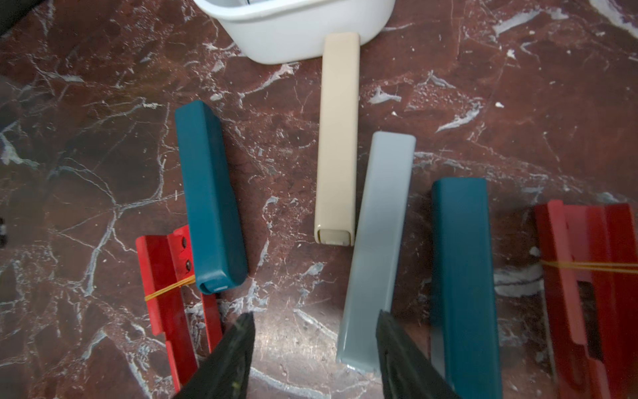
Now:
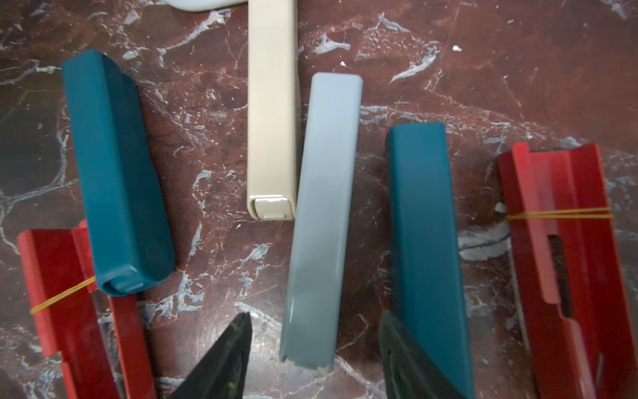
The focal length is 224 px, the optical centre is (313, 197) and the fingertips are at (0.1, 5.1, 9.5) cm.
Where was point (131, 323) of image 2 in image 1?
[213, 316]
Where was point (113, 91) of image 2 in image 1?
[210, 132]
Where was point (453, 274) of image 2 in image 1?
[488, 307]
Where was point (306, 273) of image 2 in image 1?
[361, 293]
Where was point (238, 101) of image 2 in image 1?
[302, 141]
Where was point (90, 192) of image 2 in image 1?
[193, 211]
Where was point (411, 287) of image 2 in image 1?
[451, 315]
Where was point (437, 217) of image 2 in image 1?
[475, 258]
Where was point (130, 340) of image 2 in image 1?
[213, 330]
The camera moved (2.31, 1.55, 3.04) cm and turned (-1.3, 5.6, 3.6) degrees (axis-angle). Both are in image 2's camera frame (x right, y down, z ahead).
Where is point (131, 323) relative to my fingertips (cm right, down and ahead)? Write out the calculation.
In image 1: (213, 316)
Lens distortion: small
Corrected for the turn = (213, 316) rotated by (1.3, -5.6, -3.6) degrees = (195, 322)
Shift in x = 195 - 131 = 64 px
Pixels from centre = 195 - 313 = -118 px
Depth = (focal length * move right - pixels from centre * move ahead) / shift = (224 * 2.31 - (-118) * 3.04) / 64 = (517.44 - (-358.72)) / 64 = 876.16 / 64 = 13.7 cm
Right of the camera: about -11.2 cm
Down from the camera: about 7.2 cm
From the fingertips = (right, down, depth) - fingertips = (-11.2, 7.2, 13.7) - (0.1, 5.1, 9.5) = (-11.3, 2.1, 4.2) cm
Between the fingers? no
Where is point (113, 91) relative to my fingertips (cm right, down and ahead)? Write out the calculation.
In image 1: (210, 132)
Lens distortion: small
Corrected for the turn = (210, 132) rotated by (1.3, -5.6, -3.6) degrees = (177, 131)
Shift in x = 177 - 113 = 64 px
Pixels from centre = 177 - 313 = -136 px
Depth = (focal length * move right - pixels from centre * move ahead) / shift = (224 * 2.31 - (-136) * 3.04) / 64 = (517.44 - (-413.44)) / 64 = 930.88 / 64 = 14.5 cm
Right of the camera: about -13.0 cm
Down from the camera: about -6.4 cm
From the fingertips = (right, down, depth) - fingertips = (-13.0, -6.4, 14.5) - (0.1, 5.1, 9.5) = (-13.1, -11.5, 5.0) cm
Between the fingers? no
